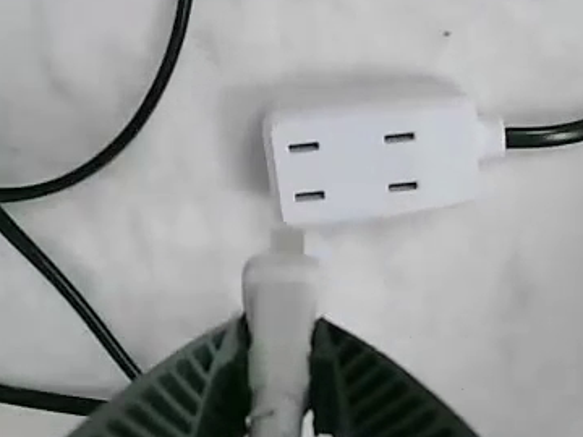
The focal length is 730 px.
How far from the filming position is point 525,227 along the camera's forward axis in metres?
0.191

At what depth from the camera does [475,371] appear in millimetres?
214

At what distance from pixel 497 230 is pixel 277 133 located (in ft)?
0.214

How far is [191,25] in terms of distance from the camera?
0.167 metres

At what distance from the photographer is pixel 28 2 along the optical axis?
6.53 inches

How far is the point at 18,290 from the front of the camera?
0.202 meters

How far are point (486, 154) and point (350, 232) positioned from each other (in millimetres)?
39

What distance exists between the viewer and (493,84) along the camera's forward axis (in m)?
0.173

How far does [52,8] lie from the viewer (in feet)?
0.545

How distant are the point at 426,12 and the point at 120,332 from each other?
11.9 centimetres

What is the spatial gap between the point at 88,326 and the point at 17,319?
0.022m

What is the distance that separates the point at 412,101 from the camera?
168 mm

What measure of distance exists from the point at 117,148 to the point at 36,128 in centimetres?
2.2

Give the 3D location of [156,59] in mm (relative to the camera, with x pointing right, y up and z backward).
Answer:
(-32, 37, -171)

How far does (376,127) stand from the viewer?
0.552ft

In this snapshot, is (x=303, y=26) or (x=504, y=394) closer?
(x=303, y=26)

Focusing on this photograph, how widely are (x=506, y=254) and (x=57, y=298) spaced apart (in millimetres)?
122

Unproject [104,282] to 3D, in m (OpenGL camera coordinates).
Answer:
(-0.051, -0.017, -0.200)

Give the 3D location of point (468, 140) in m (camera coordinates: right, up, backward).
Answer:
(0.041, 0.018, -0.168)
